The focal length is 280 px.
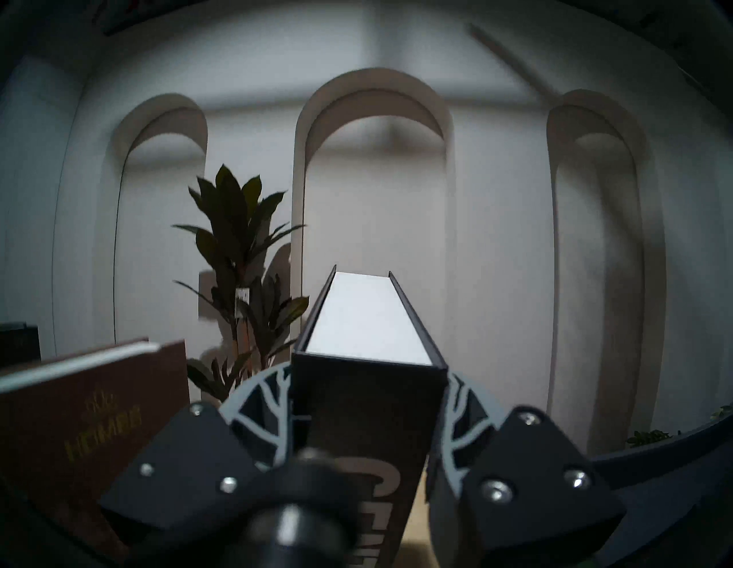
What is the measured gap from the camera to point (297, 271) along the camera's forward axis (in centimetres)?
145.4

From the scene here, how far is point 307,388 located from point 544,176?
5.274 feet

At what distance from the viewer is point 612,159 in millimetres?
1431

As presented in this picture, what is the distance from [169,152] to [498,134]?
1918 millimetres

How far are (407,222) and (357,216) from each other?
0.271m

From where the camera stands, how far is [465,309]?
1.302 meters

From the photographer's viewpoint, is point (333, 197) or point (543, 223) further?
point (333, 197)

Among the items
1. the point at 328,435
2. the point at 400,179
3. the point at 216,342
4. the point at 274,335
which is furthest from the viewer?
the point at 400,179

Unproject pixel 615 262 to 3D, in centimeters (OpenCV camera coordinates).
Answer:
(149.4, -13.2, 143.4)

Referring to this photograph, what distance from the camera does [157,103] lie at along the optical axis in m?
1.456

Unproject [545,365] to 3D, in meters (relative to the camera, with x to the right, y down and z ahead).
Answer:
(0.895, 0.396, 1.276)

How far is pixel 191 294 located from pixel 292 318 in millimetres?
729

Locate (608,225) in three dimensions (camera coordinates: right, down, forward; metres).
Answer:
(1.455, -0.351, 1.437)

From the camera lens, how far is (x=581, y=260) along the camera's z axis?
1450mm

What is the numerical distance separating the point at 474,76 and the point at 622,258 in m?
1.346

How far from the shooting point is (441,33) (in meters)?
1.307

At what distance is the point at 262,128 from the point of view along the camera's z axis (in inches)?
53.28

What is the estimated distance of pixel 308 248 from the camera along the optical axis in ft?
5.062

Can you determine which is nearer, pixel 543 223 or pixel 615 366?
pixel 543 223

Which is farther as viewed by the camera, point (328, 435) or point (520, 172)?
point (520, 172)

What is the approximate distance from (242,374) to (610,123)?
2.578 m

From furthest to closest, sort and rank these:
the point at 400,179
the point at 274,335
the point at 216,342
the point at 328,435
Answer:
the point at 400,179, the point at 216,342, the point at 274,335, the point at 328,435

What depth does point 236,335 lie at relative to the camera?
4.055ft
